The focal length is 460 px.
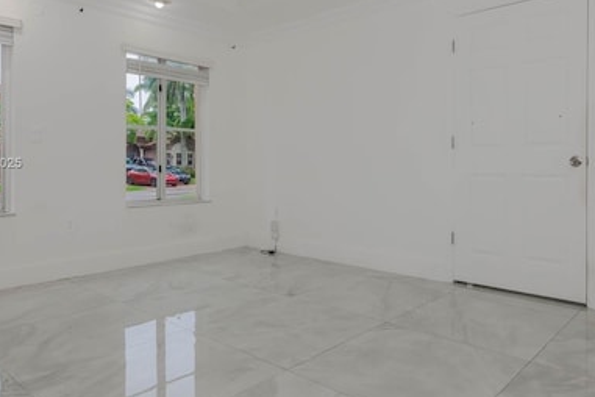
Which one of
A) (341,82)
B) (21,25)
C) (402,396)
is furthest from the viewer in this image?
(341,82)

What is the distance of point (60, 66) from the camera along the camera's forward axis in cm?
416

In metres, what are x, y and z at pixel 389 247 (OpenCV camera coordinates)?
(0.87, 0.45, 4.33)

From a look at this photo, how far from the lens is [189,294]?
3695 millimetres

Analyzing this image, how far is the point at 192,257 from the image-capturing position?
5.08m

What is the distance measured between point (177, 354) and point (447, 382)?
4.55ft

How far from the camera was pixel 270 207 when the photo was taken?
5.45 meters

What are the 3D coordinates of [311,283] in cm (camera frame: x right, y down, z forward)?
(13, 71, 396)

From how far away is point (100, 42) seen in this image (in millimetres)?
4390

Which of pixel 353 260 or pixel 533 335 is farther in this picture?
pixel 353 260

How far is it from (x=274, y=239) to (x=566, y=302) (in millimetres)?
2971

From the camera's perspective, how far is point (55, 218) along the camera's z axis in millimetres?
4221

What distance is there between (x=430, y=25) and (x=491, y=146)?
47.1 inches

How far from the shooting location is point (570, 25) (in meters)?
3.13

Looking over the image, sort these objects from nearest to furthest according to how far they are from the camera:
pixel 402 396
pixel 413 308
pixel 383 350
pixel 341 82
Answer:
1. pixel 402 396
2. pixel 383 350
3. pixel 413 308
4. pixel 341 82

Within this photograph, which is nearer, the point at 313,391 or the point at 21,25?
the point at 313,391

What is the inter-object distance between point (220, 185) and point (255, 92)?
117 centimetres

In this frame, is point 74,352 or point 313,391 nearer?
point 313,391

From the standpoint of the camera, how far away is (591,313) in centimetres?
308

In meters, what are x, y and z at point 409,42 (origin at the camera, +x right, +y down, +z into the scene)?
(1.02, -1.41, 4.04)

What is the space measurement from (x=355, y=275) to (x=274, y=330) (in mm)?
1474

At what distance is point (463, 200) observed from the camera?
3.80 metres

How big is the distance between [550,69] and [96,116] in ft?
12.9
